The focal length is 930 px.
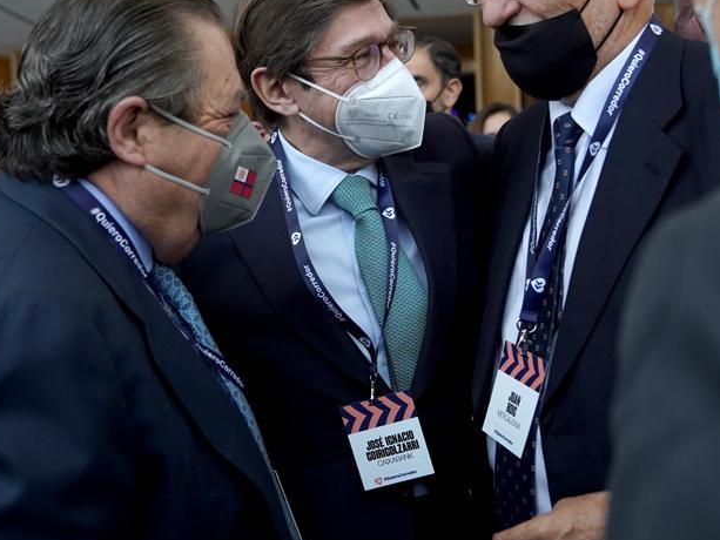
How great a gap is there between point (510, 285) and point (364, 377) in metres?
0.34

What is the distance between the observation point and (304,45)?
6.39ft

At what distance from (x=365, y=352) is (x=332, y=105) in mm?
526

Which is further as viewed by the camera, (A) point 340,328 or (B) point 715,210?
(A) point 340,328

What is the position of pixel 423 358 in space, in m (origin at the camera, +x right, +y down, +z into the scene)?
(0.13, 0.18, 1.87)

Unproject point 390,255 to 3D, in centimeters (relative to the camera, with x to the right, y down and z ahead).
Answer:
(6, -3, 192)

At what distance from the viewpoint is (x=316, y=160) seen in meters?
2.01

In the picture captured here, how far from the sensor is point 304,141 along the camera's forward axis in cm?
203

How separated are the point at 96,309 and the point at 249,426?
1.24ft

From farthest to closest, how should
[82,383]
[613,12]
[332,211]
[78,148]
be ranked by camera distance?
[332,211], [613,12], [78,148], [82,383]

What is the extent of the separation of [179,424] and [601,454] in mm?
694

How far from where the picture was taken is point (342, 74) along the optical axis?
1.96m

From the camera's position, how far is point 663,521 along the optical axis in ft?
1.77

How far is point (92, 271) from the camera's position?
1.26 meters

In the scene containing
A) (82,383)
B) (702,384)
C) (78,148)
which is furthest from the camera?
(78,148)

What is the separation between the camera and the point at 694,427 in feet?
1.76

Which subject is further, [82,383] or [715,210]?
[82,383]

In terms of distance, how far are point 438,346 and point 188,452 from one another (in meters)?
0.74

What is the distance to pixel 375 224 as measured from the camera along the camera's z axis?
1.95 meters

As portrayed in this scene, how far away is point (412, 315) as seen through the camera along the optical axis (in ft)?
6.22

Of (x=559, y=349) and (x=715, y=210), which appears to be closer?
(x=715, y=210)

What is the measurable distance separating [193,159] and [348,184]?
21.2 inches

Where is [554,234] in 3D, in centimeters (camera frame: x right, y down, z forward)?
(34, -6, 161)
